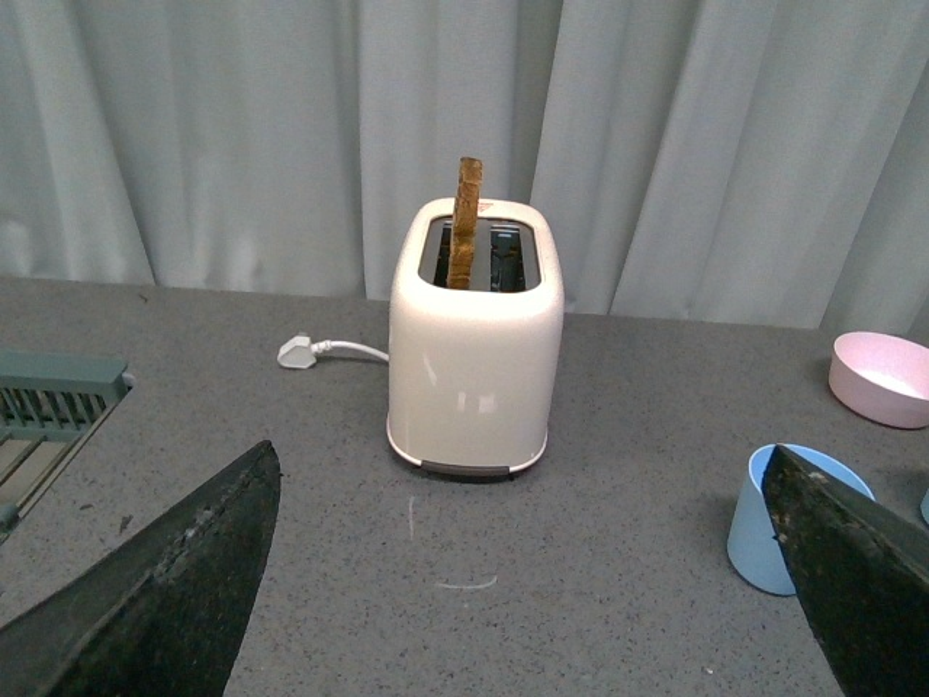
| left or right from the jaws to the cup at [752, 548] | Right. |
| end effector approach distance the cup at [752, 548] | 7.8 inches. |
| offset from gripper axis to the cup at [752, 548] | Right 7.5 inches, down 9.5 inches. |
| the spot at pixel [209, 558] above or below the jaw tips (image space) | Below. |
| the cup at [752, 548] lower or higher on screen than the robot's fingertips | Lower. |
